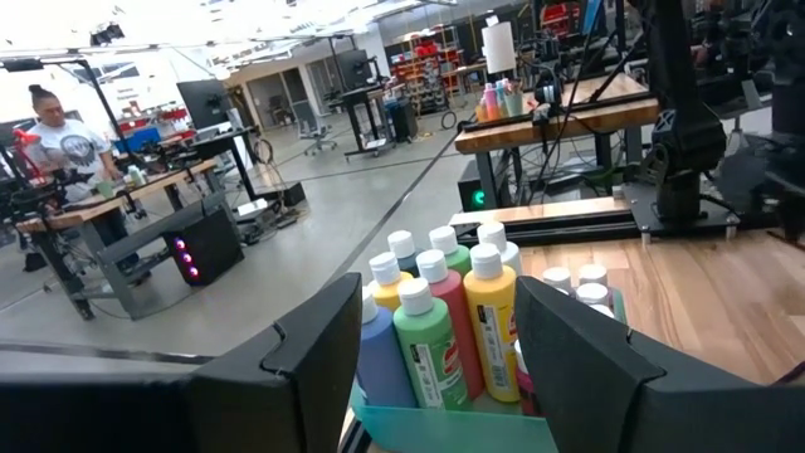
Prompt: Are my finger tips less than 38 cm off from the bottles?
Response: yes

